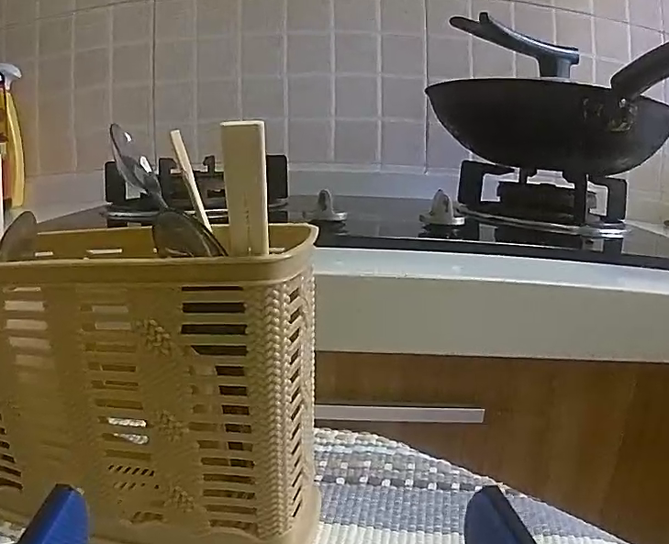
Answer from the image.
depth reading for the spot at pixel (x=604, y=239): 556 millimeters.
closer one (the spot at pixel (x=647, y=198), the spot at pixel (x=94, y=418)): The spot at pixel (x=94, y=418).
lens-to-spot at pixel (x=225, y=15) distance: 894 millimeters.
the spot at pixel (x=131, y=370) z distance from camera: 217 millimeters.
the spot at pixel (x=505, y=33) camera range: 586 millimeters.
